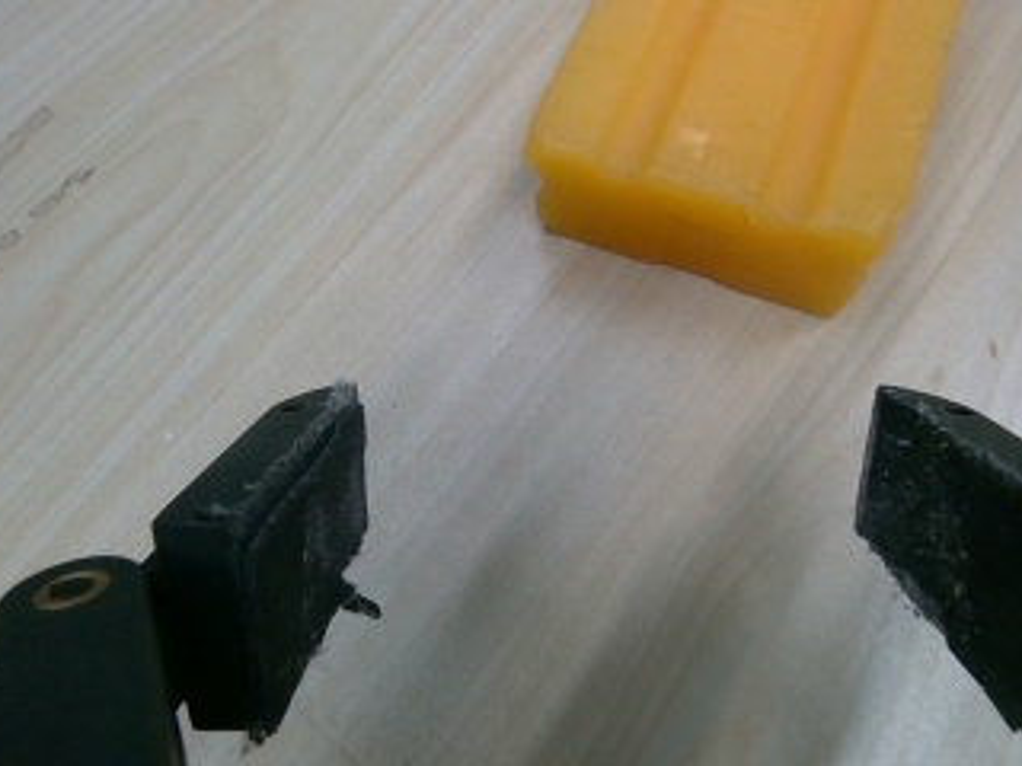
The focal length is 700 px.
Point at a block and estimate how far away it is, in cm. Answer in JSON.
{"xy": [745, 135], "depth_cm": 12.9}
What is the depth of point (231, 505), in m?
0.066
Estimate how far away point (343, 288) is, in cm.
15.9
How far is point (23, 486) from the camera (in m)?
0.149
